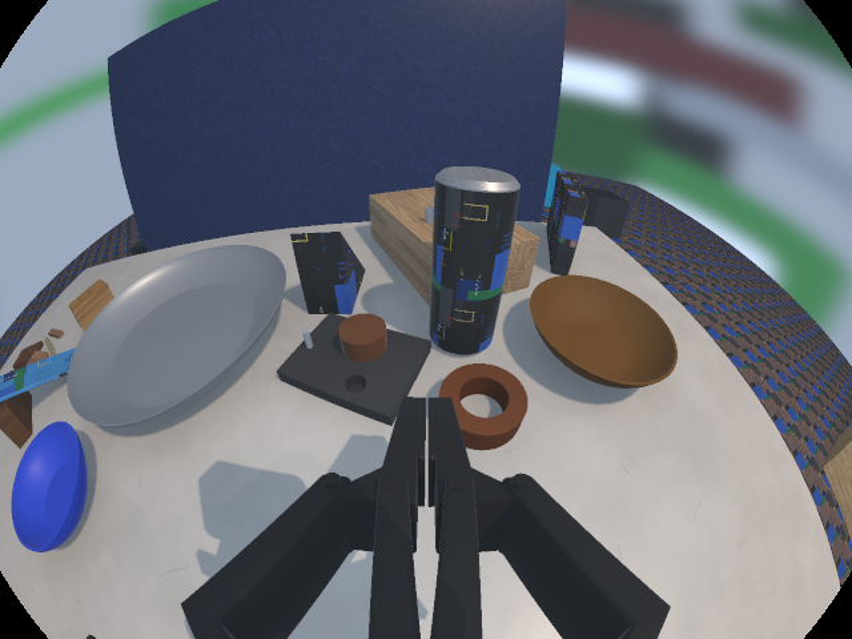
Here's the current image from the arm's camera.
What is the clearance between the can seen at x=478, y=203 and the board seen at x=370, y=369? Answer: roughly 0.004 meters
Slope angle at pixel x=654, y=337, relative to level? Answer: roughly 50 deg
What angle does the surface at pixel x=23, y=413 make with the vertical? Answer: roughly 0 deg
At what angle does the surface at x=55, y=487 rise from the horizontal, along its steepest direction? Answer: roughly 1 deg
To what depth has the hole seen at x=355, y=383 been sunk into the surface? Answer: roughly 0.010 meters
